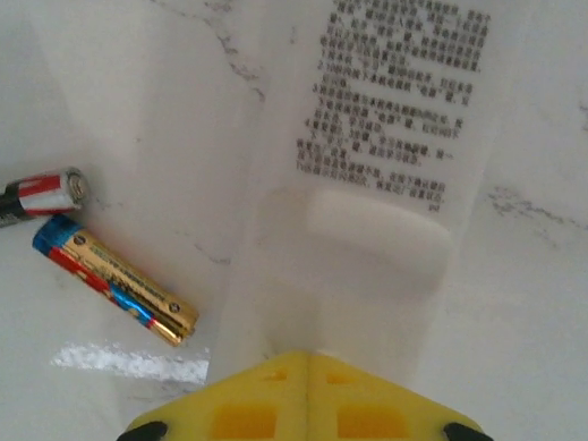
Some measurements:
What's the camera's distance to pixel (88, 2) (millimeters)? around 100 mm
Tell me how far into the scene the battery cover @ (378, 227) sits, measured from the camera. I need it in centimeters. around 9.8 cm
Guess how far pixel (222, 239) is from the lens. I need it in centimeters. around 11.2 cm
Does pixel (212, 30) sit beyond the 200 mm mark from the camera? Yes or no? no
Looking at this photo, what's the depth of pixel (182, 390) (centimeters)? around 12.1 cm
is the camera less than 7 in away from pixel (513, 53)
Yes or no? yes
